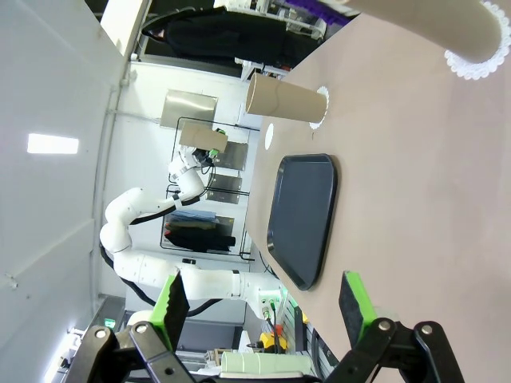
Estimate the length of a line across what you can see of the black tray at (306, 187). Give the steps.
Physical size ≈ 26.3 cm
Edge pixels: (290, 277), (311, 154)
Apparent size = √((311 − 290)² + (277 − 154)²) = 125 px
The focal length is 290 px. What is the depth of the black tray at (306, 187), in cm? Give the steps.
Distance = focal length × physical size / apparent size = 290 × 26.3 / 125 = 61.0 cm
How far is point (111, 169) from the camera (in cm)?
409.5
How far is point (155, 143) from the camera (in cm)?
417.4
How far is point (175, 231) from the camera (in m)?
4.058
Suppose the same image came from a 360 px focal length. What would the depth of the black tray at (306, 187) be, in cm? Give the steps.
Distance = focal length × physical size / apparent size = 360 × 26.3 / 125 = 75.7 cm
